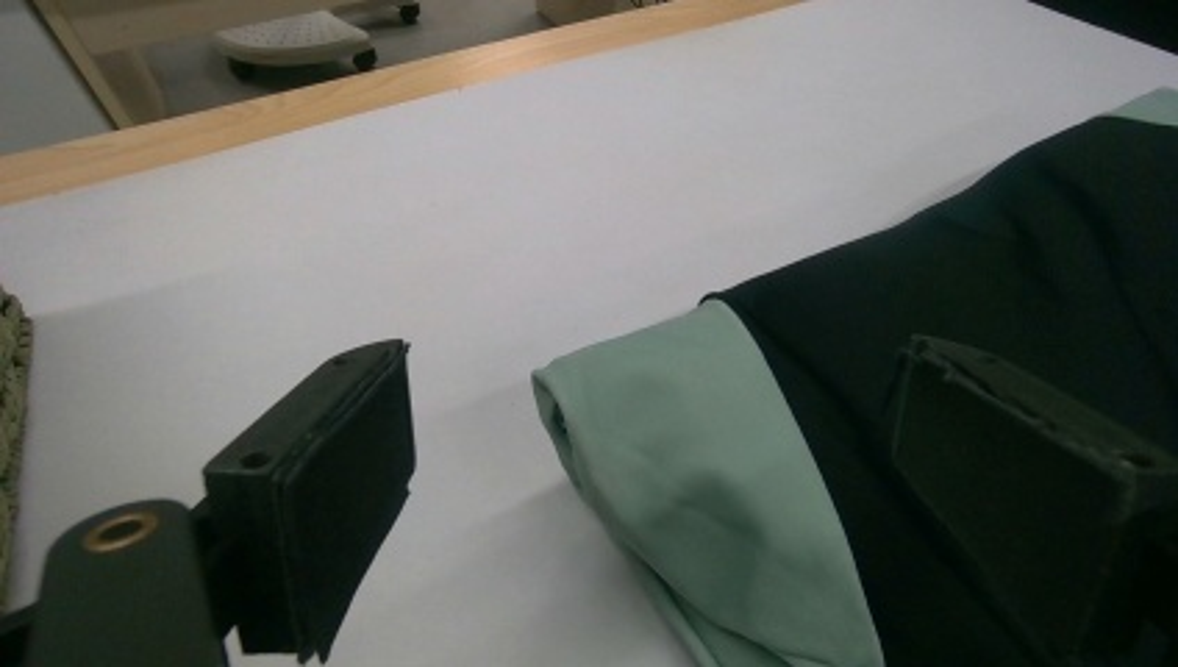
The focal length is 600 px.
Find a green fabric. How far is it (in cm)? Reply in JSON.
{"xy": [665, 409], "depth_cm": 13.8}
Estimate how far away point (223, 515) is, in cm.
6.3
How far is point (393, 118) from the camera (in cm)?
32.3
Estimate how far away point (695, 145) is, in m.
0.300
